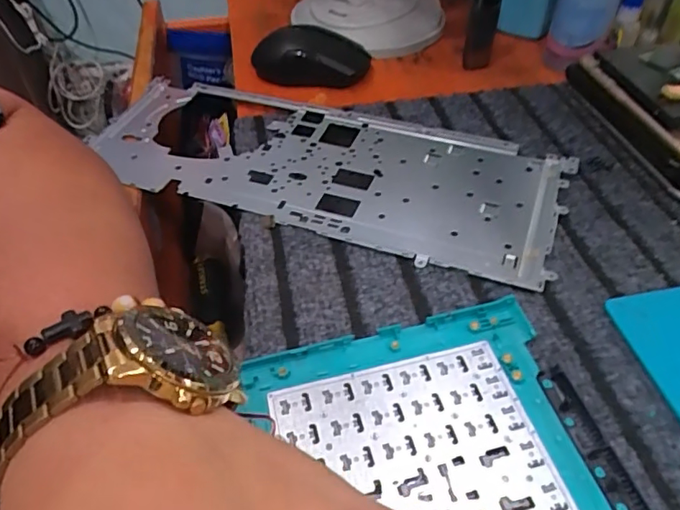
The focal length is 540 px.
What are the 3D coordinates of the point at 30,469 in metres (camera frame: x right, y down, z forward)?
(-0.081, 0.056, 0.140)

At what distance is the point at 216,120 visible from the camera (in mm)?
647

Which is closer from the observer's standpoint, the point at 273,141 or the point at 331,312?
the point at 331,312

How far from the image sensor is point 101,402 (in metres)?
0.148

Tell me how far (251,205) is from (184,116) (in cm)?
37.0

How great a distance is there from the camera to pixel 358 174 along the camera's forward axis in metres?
0.368

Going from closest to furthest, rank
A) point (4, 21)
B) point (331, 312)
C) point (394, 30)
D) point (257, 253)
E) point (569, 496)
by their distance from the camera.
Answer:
point (569, 496)
point (331, 312)
point (257, 253)
point (394, 30)
point (4, 21)

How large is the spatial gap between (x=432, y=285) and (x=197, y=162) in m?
0.202

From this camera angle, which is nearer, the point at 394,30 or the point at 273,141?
the point at 273,141

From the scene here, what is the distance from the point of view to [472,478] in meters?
0.220

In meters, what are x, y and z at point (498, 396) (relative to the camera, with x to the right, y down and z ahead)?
(0.072, 0.065, 0.245)

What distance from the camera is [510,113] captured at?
0.433m

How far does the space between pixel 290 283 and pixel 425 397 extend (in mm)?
102

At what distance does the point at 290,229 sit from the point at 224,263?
0.594ft

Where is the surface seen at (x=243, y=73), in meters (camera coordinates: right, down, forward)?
(-0.098, -0.185, 0.546)

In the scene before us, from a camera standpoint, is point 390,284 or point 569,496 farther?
point 390,284

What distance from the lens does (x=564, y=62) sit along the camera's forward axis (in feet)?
1.577

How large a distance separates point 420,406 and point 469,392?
0.96 inches

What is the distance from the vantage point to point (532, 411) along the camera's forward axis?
24.1cm

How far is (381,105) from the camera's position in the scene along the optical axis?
0.440 metres

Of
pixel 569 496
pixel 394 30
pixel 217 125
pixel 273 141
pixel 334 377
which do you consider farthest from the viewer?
pixel 217 125

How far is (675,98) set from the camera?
0.362 metres

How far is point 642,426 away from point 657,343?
47 mm
